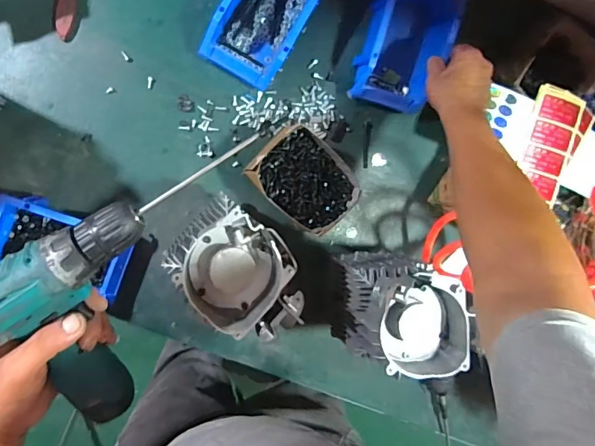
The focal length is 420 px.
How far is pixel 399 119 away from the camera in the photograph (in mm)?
699

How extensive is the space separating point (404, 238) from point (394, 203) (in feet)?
0.203

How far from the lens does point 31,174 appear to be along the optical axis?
569 millimetres

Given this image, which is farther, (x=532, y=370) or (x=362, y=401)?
(x=362, y=401)

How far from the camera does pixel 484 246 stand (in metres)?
0.413

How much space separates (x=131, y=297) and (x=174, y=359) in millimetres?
290

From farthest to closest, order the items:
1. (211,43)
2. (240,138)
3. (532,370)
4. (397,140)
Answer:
1. (397,140)
2. (240,138)
3. (211,43)
4. (532,370)

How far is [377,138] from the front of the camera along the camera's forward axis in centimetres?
69.8

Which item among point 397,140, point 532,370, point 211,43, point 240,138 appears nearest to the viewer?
point 532,370

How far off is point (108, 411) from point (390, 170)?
527mm

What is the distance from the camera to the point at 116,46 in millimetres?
574

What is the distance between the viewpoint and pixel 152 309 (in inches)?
25.35

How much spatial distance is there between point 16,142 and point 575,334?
664 mm

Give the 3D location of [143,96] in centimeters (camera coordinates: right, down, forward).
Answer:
(-23.5, -19.3, 59.5)

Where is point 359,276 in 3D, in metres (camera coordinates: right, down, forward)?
(0.077, 0.065, 0.576)

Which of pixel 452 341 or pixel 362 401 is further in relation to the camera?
pixel 362 401

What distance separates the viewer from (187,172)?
2.058 ft

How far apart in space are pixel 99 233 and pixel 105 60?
1.248 feet

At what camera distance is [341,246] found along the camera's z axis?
0.710 meters

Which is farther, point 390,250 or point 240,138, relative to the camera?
point 390,250

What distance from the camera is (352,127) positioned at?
0.684 meters

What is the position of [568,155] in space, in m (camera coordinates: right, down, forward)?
(0.400, -0.107, 0.674)

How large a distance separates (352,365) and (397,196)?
286mm
